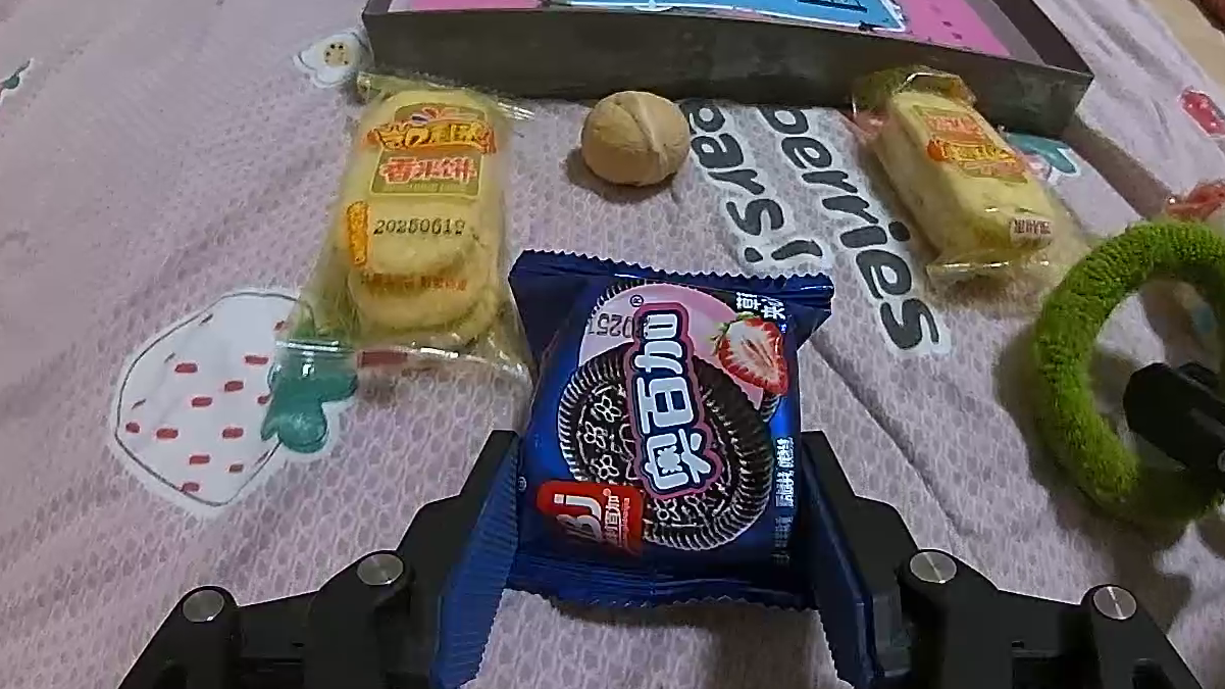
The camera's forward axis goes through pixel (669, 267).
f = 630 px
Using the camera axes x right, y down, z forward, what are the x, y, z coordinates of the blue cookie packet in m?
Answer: (0.000, 0.022, 0.114)
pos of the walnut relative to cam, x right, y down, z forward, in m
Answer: (-0.008, -0.041, 0.179)
